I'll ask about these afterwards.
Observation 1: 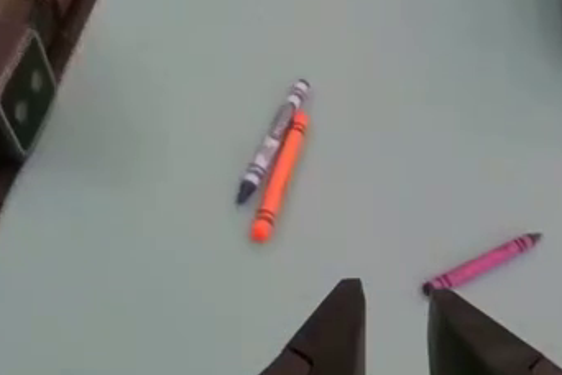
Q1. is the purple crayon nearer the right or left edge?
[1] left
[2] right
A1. 2

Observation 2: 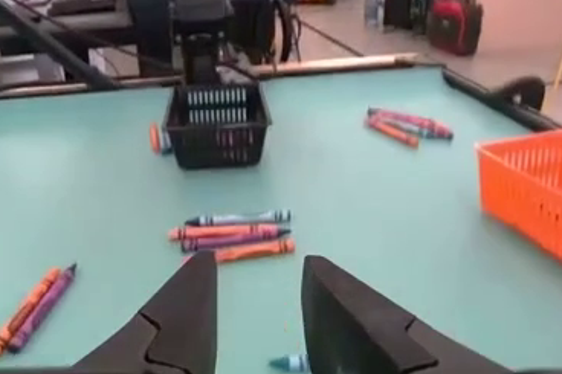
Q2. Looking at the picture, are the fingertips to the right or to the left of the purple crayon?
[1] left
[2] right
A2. 2

